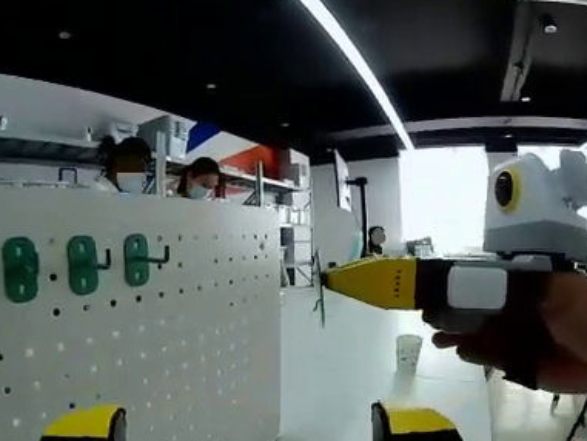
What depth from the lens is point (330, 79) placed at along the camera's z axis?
356.1 centimetres

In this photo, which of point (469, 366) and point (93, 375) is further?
point (469, 366)

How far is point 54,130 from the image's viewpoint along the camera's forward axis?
217.4 cm

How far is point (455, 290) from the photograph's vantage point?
0.148 meters

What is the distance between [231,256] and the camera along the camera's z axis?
367 millimetres

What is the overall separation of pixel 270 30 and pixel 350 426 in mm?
2951

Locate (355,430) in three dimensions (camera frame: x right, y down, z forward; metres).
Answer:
(0.120, 0.355, 0.472)

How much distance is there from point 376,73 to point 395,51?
462mm

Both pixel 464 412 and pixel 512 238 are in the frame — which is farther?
pixel 464 412

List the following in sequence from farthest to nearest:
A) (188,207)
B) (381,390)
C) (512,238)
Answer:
(381,390), (188,207), (512,238)

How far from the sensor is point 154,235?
0.880 ft

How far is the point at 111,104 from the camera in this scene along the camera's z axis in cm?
269.7

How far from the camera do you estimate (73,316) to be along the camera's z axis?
0.191m

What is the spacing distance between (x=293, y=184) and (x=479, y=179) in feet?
10.986

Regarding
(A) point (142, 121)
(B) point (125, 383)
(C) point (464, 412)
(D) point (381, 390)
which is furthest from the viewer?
(A) point (142, 121)

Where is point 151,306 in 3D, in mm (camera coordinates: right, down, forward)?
(-123, 74, 259)

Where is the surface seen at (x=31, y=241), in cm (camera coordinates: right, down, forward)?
(-17.4, 0.9, 16.7)

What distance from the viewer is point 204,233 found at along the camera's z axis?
32.8 cm

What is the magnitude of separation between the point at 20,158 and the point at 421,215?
5.505 meters

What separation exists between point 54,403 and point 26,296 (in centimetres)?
8.5

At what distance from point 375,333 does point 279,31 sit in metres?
2.648

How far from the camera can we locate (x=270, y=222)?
1.472 feet

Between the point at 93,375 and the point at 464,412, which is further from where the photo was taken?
the point at 464,412
